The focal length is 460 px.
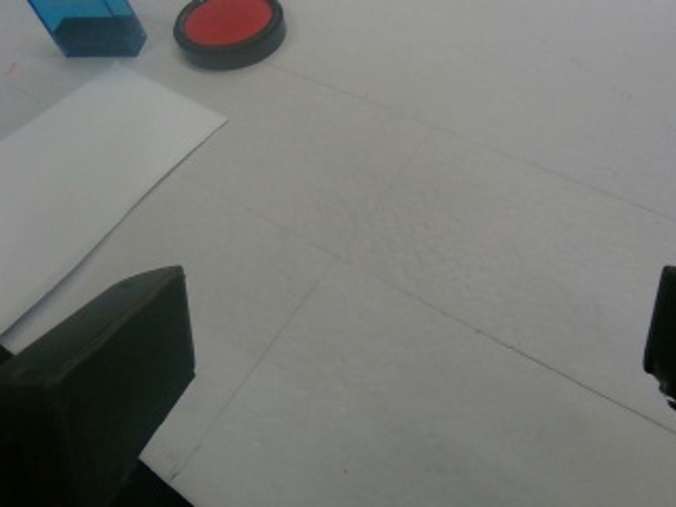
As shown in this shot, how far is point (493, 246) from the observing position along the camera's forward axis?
7.81 inches

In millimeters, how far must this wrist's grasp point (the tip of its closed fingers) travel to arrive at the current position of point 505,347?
85

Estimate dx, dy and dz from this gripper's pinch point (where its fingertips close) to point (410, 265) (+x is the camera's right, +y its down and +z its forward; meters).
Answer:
(0.014, -0.001, 0.088)

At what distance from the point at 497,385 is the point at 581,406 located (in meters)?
0.03

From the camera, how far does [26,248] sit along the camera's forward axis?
0.23 m

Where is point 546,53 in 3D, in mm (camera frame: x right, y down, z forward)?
(122, -118, 260)

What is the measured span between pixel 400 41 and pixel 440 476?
0.24m

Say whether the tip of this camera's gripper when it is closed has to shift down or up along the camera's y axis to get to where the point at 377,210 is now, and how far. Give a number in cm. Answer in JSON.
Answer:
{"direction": "up", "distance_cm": 2.7}

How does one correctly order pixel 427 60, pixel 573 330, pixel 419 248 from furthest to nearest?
pixel 427 60 → pixel 419 248 → pixel 573 330

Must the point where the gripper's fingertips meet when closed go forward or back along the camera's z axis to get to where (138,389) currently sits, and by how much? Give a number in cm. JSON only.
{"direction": "back", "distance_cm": 3.8}

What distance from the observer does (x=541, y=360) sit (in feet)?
0.56

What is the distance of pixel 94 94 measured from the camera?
0.29m

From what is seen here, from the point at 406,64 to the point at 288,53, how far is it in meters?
0.07

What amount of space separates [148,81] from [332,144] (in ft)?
0.42

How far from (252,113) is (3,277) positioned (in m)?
0.14

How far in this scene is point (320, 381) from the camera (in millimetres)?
179

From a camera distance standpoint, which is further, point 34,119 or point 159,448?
point 34,119

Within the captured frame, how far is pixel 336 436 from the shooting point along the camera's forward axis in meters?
0.17

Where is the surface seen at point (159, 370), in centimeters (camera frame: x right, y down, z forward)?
(-3.0, 2.0, 7.9)

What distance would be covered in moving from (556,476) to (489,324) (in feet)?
0.19

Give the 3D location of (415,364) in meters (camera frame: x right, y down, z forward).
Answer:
(0.030, 0.043, 0.177)

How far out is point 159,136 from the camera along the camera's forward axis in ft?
0.85

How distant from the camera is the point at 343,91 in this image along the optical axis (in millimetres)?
262

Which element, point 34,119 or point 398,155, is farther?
point 34,119

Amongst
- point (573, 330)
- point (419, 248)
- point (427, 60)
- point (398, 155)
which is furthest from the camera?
point (427, 60)

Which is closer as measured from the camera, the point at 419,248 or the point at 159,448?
the point at 159,448

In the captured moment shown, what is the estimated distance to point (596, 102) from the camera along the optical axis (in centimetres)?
23.5
